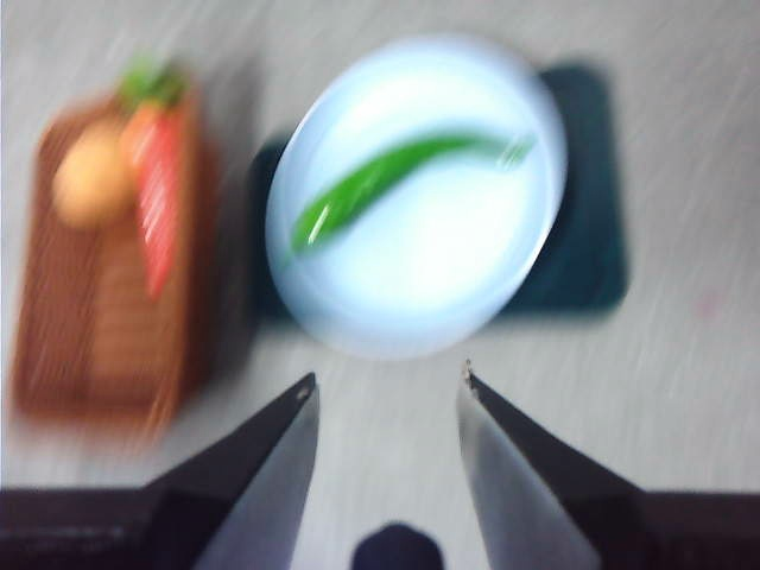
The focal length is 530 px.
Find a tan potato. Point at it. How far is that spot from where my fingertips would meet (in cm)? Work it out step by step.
Where the fingertips would meet: pixel (393, 411), depth: about 12.3 cm
Tan potato: pixel (93, 184), depth: about 43.5 cm
Forward = object depth - fingertip depth = 43.5 - 12.3 = 31.2 cm
Right of the fingertips: about -24.0 cm
Down from the fingertips: about -10.9 cm
Total distance = sqrt(forward^2 + right^2 + down^2) = sqrt(31.2^2 + (-24.0)^2 + (-10.9)^2) = 40.8 cm
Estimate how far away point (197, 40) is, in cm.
49.5
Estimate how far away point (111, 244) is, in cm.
48.5
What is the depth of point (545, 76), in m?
0.328
